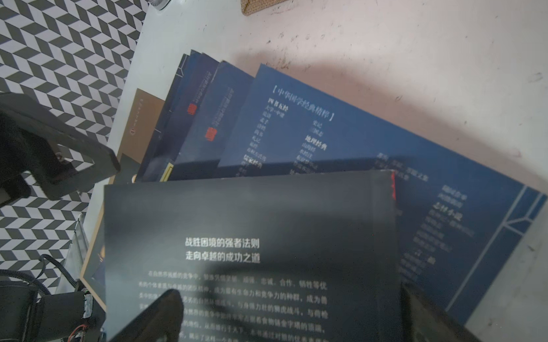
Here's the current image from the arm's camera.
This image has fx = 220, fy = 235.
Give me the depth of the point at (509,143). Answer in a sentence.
It's 10.4 cm away.
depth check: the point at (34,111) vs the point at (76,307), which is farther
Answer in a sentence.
The point at (76,307) lies farther out.
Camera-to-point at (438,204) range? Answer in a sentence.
I'd estimate 8.9 cm.
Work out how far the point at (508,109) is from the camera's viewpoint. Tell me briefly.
10.6 cm.
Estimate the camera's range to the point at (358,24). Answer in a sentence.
That's 16.3 cm.
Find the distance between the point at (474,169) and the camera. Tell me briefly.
8.6 cm or so.
